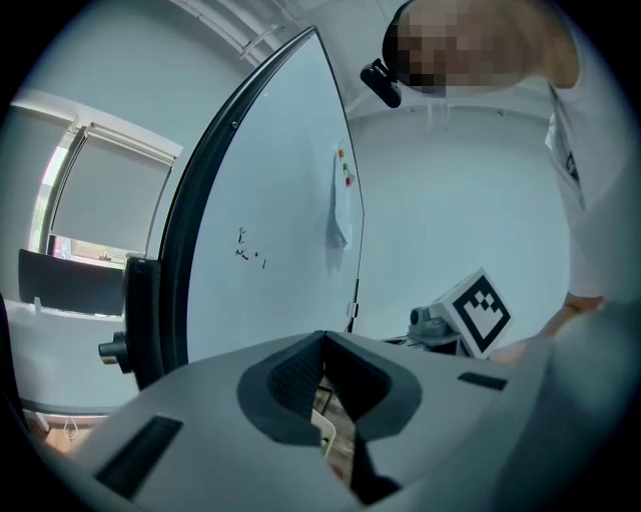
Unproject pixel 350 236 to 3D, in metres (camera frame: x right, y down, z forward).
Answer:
(0.093, -0.065, 0.488)

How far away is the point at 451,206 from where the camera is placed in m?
1.09

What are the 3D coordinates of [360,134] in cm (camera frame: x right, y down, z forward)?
(55.0, -175.4, 179.2)

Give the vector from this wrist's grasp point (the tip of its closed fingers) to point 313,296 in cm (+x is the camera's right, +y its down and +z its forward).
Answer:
(-2.4, 2.9, 19.1)

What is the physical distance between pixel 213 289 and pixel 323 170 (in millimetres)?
288

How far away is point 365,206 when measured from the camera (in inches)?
58.06

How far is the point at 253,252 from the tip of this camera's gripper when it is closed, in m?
0.10

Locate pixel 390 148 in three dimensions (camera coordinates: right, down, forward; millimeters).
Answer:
(832, -1316, 1521)

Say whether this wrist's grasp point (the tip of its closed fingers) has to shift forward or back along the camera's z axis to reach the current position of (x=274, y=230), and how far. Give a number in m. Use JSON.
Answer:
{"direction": "forward", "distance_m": 0.056}

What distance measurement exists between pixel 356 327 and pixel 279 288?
1224 millimetres

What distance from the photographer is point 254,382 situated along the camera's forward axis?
47 mm

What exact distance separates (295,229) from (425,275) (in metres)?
1.26

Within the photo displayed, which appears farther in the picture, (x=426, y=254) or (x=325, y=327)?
(x=426, y=254)

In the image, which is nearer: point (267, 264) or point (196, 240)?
point (196, 240)

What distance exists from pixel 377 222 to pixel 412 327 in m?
1.34

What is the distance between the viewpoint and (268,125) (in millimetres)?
127

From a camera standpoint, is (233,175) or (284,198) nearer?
(233,175)

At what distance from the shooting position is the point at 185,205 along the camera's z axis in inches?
2.86

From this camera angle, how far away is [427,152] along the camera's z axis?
4.252 feet

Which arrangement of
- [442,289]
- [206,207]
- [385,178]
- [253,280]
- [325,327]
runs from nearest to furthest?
[206,207], [253,280], [325,327], [442,289], [385,178]

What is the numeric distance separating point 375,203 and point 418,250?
0.62m

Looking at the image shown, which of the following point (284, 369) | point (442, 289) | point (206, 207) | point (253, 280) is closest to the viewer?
point (284, 369)

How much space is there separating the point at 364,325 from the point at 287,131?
1337 mm

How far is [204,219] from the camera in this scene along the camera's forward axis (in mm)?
87

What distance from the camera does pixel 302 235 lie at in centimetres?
23.4

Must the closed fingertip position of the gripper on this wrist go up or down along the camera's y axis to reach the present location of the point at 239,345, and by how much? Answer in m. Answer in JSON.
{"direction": "down", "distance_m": 0.033}

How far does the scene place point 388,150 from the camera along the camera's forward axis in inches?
60.06
